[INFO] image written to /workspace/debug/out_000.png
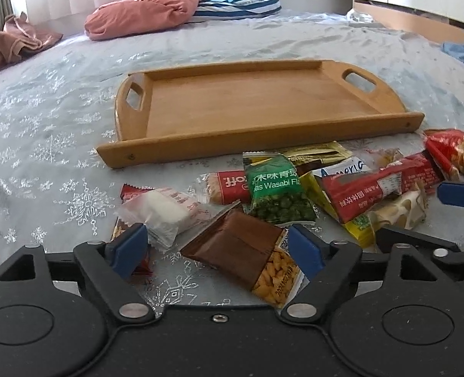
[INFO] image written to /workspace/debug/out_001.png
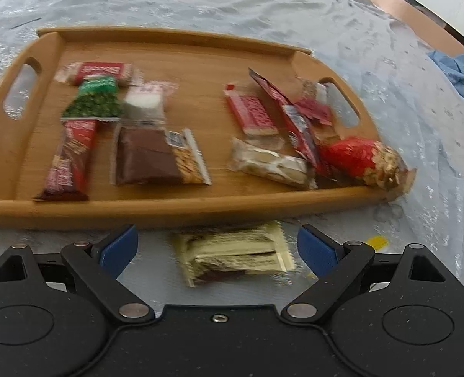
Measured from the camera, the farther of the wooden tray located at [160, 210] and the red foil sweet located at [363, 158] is the red foil sweet.
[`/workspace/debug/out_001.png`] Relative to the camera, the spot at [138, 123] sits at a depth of 8 inches.
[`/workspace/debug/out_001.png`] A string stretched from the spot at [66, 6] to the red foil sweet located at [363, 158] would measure 18 inches.
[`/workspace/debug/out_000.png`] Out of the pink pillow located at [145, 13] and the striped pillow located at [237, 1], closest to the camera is the pink pillow.
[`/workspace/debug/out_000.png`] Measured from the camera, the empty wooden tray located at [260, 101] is 14 inches away.
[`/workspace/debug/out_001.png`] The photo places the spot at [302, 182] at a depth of 9 inches.
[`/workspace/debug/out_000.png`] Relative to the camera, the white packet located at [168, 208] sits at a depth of 7 inches.
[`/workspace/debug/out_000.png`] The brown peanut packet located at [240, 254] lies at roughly 7 inches from the camera.
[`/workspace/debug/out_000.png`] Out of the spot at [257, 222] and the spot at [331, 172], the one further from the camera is the spot at [331, 172].
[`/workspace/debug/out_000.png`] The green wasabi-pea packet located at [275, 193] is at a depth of 8 inches.
